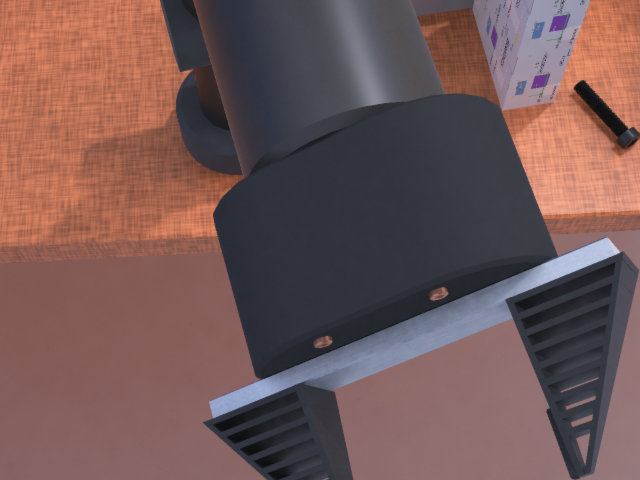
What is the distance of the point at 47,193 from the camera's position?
73.8 cm

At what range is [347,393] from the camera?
4.286 feet

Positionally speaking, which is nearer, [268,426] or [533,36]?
[268,426]

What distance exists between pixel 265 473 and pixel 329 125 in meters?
0.10

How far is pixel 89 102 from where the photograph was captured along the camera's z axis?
767 mm

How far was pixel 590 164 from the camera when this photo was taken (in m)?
0.74

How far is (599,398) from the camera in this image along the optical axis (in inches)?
10.77

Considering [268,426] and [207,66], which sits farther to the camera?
[207,66]

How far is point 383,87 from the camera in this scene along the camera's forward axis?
29.8 cm

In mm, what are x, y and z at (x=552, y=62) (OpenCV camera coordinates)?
(151, -115, 716)

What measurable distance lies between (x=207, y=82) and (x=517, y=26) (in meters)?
0.20

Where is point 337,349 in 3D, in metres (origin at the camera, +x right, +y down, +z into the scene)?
(0.005, 0.030, 0.302)

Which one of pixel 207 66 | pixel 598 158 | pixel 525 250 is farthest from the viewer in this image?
pixel 598 158

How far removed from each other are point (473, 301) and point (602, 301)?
3.3 centimetres

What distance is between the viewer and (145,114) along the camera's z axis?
76.3 cm

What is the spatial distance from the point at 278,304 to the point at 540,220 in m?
0.07

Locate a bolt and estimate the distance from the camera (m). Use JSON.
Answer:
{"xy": [607, 116], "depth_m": 0.748}

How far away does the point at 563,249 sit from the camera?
1382mm
